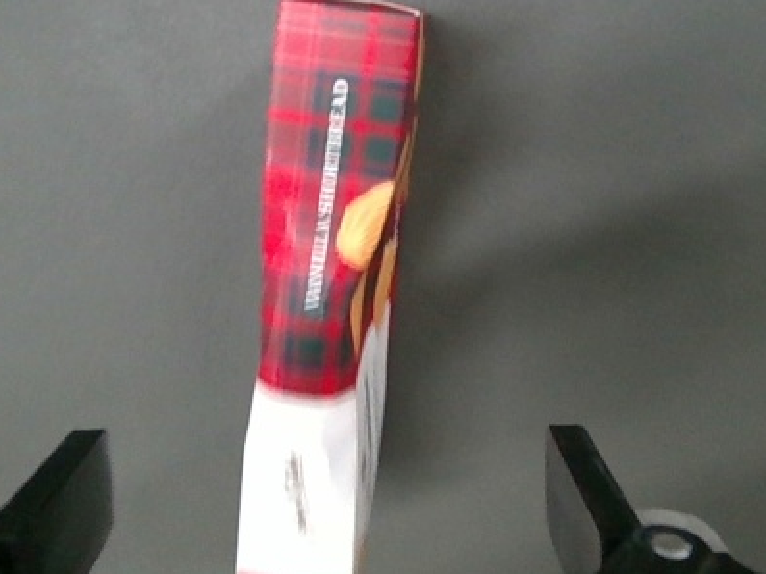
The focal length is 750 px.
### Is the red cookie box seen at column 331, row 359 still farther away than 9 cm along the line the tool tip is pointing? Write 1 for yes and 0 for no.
0

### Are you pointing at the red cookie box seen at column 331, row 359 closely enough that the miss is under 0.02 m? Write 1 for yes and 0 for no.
1

